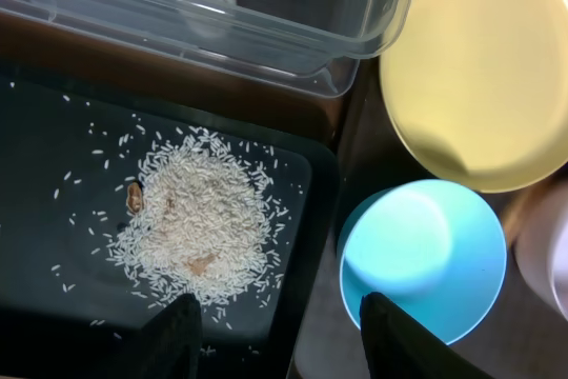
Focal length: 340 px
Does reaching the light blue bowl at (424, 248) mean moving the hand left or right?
right

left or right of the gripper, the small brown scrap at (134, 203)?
left

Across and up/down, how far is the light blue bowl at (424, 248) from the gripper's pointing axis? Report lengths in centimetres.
right: 11.7 centimetres / down: 9.0 centimetres

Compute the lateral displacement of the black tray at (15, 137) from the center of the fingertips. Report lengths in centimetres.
left: 17.5 centimetres

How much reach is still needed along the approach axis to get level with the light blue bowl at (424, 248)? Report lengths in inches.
6.1 inches

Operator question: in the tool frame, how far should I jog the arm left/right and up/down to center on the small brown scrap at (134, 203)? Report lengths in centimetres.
left: 10.1 centimetres / down: 4.2 centimetres

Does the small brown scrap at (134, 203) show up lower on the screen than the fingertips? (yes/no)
no

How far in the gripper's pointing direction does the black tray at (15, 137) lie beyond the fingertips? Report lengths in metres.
0.147 metres

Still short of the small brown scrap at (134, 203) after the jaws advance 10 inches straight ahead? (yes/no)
no

